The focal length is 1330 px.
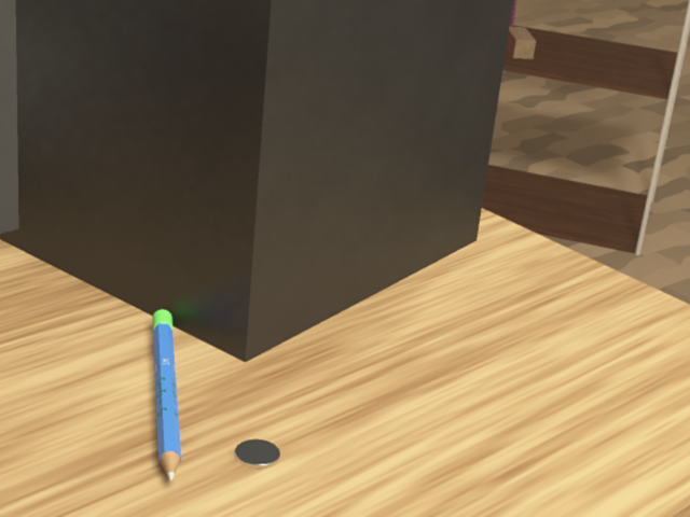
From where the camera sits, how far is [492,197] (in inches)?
97.94

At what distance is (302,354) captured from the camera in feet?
2.056

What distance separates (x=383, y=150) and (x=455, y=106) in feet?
0.206

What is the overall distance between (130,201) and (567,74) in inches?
67.78

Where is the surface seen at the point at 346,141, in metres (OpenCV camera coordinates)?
(0.001, -0.055, 0.620)

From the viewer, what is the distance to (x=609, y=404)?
613mm

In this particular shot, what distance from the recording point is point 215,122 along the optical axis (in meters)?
0.581

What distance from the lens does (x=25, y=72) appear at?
651 mm

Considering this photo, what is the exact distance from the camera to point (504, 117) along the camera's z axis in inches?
115.46

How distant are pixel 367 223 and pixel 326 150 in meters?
0.063

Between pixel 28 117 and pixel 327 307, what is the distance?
177mm

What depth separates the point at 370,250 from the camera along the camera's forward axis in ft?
2.202

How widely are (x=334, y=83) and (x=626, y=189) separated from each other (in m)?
2.098

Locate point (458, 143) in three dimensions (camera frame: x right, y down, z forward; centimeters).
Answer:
(6.0, -6.1, 70.7)

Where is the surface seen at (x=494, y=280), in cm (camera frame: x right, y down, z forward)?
(8.0, 1.2, 71.8)

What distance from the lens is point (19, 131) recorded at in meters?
0.668

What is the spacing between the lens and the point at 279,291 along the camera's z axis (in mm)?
618

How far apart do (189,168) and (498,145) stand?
221.4cm
